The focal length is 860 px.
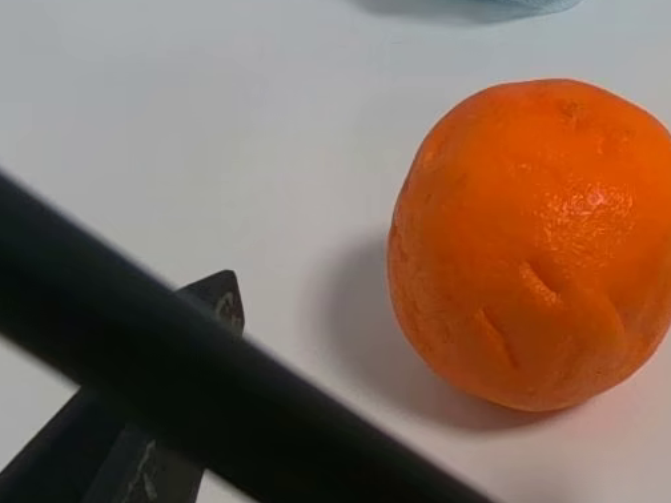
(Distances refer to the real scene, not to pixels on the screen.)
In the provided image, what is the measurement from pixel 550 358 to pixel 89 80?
9.59 inches

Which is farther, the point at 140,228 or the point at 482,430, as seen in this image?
the point at 140,228

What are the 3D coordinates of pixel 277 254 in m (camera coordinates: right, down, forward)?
(-0.016, 0.001, 0.268)

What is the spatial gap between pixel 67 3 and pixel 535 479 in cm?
31.4

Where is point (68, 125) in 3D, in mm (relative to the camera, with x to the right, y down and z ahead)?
(-93, -44, 334)

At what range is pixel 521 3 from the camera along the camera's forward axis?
373 millimetres

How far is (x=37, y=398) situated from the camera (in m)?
0.233

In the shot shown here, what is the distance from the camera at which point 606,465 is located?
19.6 centimetres

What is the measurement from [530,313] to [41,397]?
13.1cm

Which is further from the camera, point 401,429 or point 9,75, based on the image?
point 9,75

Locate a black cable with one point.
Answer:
(193, 403)

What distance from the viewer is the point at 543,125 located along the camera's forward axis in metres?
0.179

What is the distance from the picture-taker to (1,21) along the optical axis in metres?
0.401

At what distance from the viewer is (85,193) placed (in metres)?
0.301

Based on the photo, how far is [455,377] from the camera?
19.4cm

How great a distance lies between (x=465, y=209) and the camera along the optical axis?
17.5cm

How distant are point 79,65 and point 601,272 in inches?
10.32

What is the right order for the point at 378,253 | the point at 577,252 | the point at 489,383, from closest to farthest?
the point at 577,252
the point at 489,383
the point at 378,253
